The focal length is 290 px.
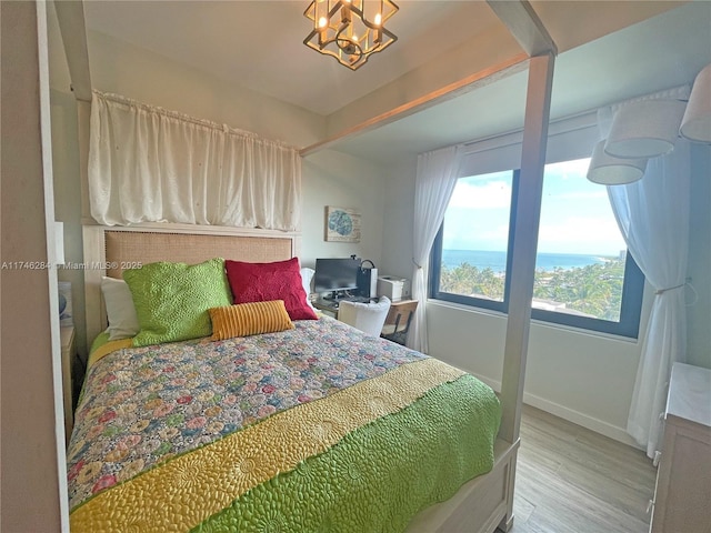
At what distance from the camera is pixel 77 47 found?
1428 mm

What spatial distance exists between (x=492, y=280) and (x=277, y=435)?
8.74 ft

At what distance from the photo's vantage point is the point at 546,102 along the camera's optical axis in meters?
1.26

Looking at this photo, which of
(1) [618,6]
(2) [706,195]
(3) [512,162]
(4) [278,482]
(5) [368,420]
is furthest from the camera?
(3) [512,162]

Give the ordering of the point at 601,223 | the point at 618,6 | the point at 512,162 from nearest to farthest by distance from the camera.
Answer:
1. the point at 618,6
2. the point at 601,223
3. the point at 512,162

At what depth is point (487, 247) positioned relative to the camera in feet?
9.78

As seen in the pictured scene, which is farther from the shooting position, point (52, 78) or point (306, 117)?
point (306, 117)

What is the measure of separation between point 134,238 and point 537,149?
255 centimetres

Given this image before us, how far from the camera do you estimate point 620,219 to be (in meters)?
2.04

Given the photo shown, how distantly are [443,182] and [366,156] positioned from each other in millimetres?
1017

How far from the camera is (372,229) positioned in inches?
150

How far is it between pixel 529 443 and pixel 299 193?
278 centimetres

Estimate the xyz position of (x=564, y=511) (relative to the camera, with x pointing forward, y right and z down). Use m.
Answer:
(1.52, 1.11, 1.30)

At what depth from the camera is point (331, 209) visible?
3295mm

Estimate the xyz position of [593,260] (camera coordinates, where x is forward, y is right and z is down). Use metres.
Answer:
(2.30, 1.91, -0.05)

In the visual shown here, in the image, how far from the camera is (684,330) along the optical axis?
1825 millimetres

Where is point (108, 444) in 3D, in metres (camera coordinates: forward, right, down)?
(0.82, -0.71, 0.51)

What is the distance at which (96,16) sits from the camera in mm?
1807

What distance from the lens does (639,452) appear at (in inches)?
76.7

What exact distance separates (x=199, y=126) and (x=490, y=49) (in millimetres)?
2153

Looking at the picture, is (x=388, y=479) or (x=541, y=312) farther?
(x=541, y=312)

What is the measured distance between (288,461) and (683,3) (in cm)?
232

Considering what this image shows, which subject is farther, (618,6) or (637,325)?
(637,325)
